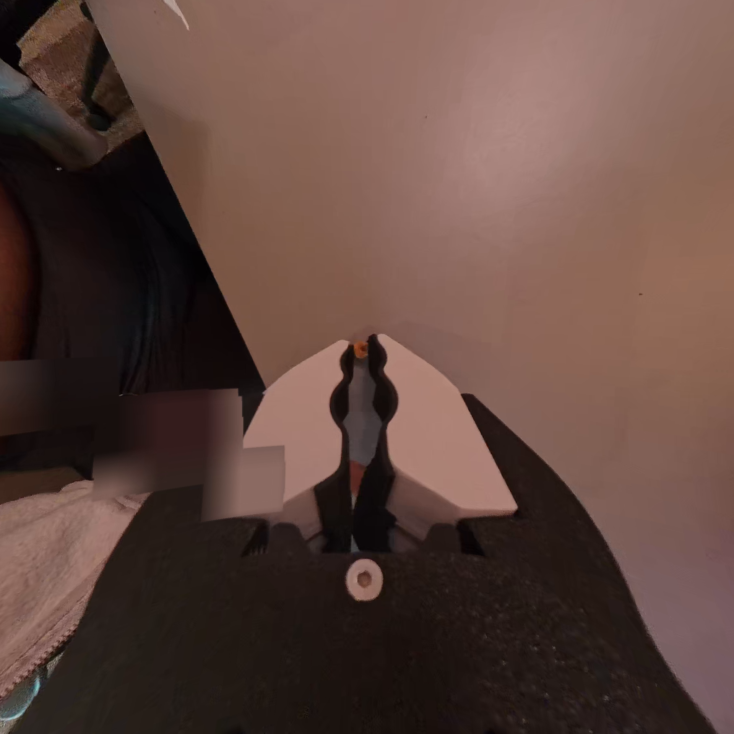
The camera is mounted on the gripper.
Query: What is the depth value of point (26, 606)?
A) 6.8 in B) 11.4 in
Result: A
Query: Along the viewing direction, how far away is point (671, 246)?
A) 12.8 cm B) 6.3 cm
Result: A
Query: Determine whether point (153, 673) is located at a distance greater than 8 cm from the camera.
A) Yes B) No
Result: B
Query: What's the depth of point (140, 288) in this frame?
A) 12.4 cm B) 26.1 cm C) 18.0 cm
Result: B
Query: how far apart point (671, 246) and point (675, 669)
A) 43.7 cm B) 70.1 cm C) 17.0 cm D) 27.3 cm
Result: C
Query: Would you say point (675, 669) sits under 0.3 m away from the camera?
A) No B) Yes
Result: B
